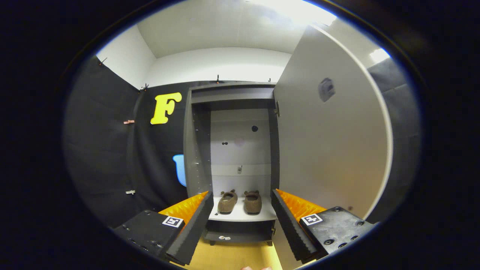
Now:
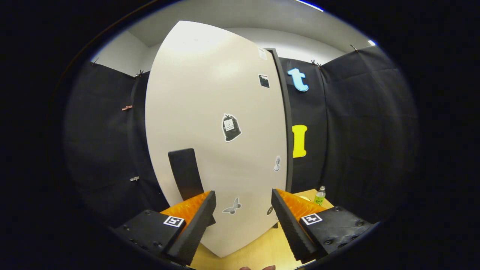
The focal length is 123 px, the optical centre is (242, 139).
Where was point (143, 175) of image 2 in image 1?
[139, 189]
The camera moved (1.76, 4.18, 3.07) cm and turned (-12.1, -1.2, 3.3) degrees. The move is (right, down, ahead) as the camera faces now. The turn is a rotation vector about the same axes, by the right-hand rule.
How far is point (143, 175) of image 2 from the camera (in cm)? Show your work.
Match in image 1: (139, 189)
Lens distortion: too large to triangulate
Depth ~ 76.7 cm
